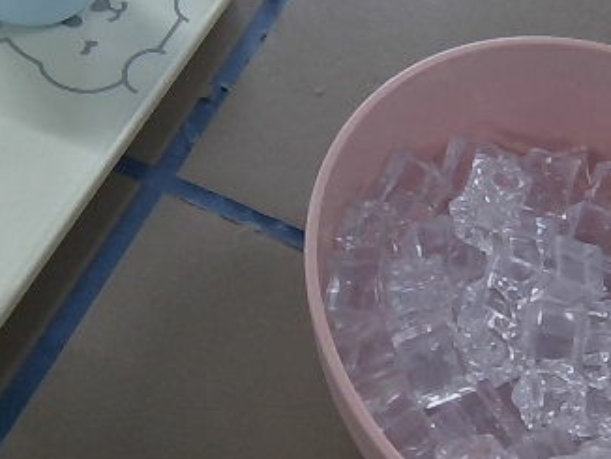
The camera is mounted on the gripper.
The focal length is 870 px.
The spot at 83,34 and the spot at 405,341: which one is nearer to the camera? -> spot at 405,341
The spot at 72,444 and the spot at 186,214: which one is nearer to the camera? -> spot at 72,444
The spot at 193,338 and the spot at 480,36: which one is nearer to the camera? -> spot at 193,338
